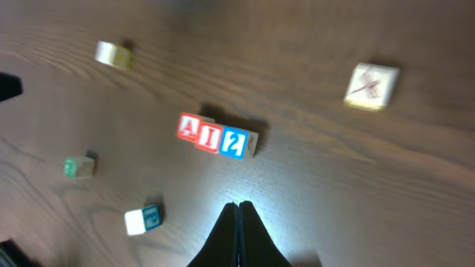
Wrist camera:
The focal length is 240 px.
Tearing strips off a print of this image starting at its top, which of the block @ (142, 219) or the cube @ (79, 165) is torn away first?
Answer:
The cube.
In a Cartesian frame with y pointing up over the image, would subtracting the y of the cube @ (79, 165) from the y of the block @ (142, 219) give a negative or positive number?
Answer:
Negative.
